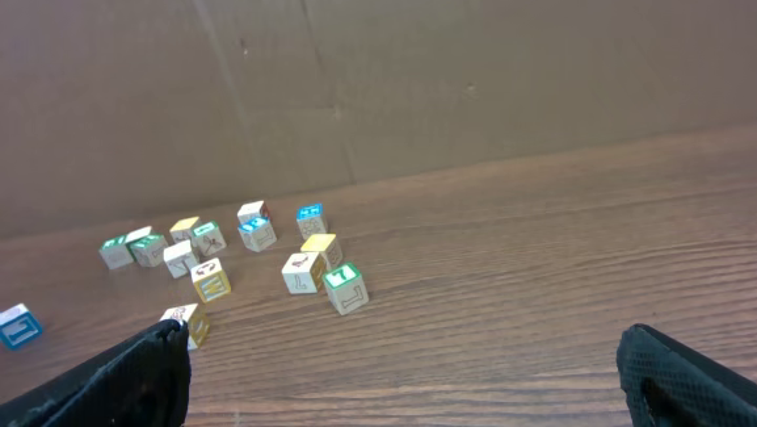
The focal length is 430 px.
Compared with the jaws, is the teal-sided cube at (343,280) on the left or the right? Tell me briefly.
For the teal-sided cube at (343,280), it's left.
distance left right from fingers to the pale wooden cube at (305,267)? Tell me briefly.
Best guess: 11 centimetres to the left.
How far does the camera sit from the teal-sided cube at (343,280)? Tell me briefly.
Looks like 38 centimetres.
